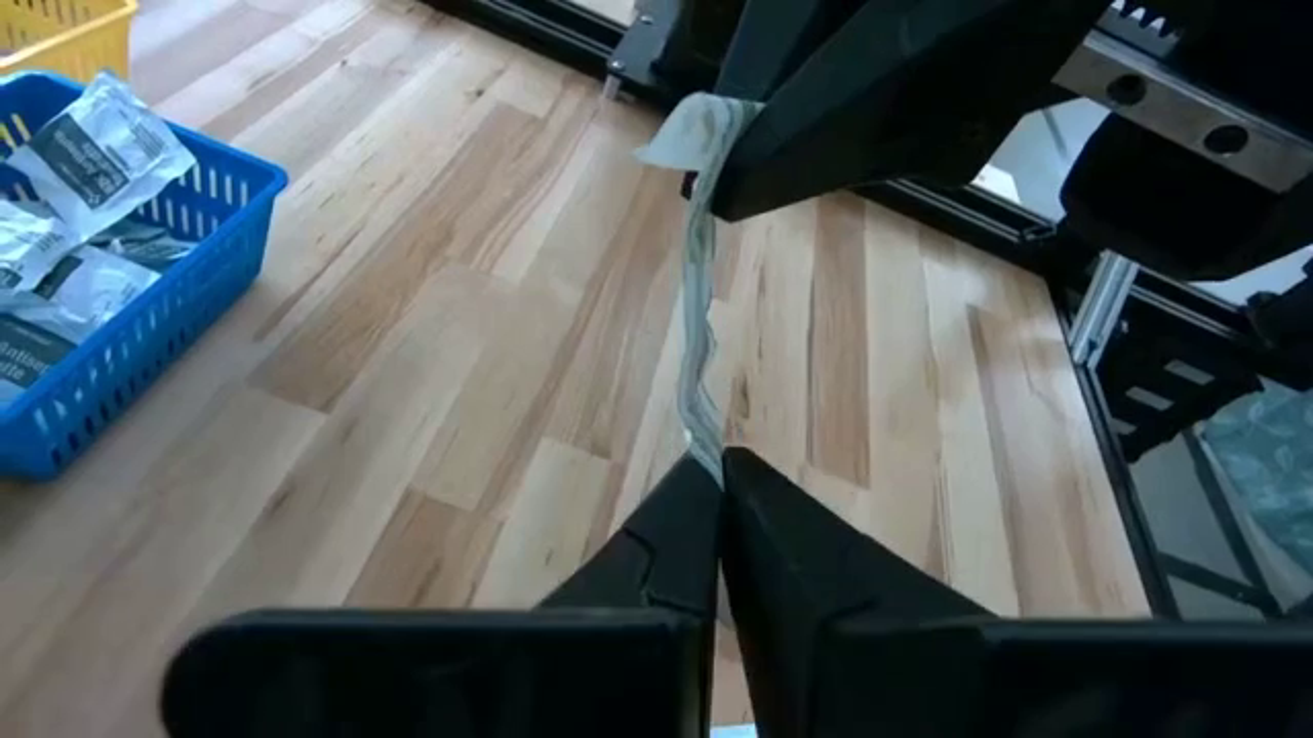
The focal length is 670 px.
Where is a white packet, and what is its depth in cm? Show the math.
Position in the image: (103, 156)
Edges: (48, 204), (152, 114)
Size in the image = √((152 − 48)² + (204 − 114)²) = 138 px
Physical size ≈ 5.4 cm
Distance from the camera = focal length × physical size ÷ size in the image = 670 × 5.4 ÷ 138 = 26.2 cm
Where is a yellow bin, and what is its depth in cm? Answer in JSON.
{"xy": [66, 52], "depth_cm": 29.7}
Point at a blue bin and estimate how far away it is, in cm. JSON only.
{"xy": [239, 195], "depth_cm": 29.2}
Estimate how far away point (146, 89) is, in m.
0.368
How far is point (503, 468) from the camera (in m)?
0.300
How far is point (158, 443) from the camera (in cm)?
25.6
